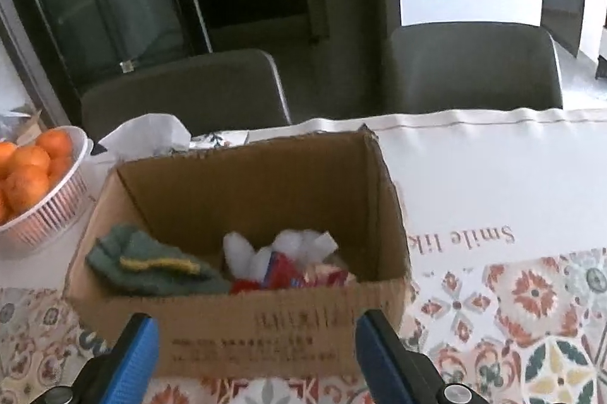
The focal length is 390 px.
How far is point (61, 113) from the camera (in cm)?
164.2
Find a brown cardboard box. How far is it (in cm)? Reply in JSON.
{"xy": [321, 182], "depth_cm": 34.2}
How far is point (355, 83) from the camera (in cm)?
160.5
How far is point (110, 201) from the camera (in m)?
0.328
